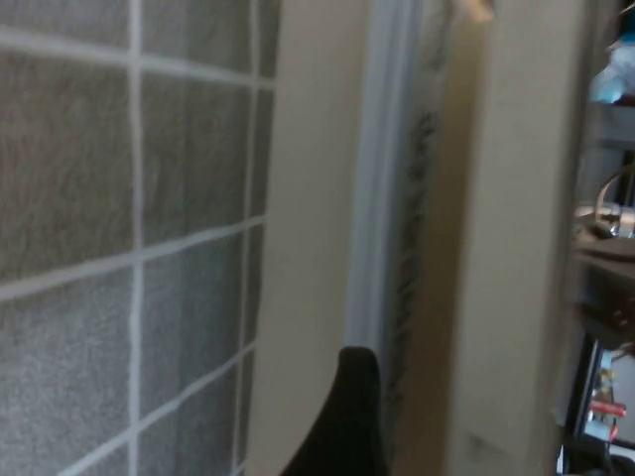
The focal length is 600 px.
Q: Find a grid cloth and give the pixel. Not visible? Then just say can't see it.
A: (69, 198)
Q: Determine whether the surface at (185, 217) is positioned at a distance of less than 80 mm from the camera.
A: Nope
